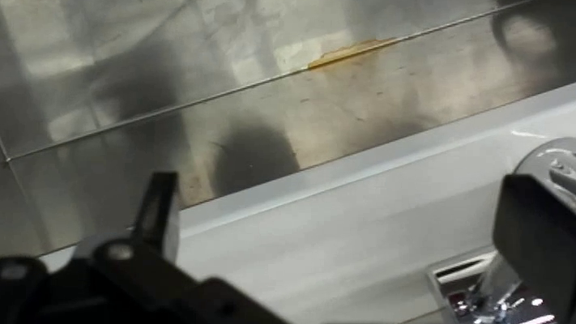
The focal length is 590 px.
**If I'm looking through this camera, how far away is the surface at (569, 270)?**
about 13.6 cm

**what's the real distance the surface at (112, 146) to the surface at (472, 108)**
about 22.0 cm

**Is the surface at (259, 156) or is the surface at (112, 146) the farther one from the camera?**
the surface at (112, 146)

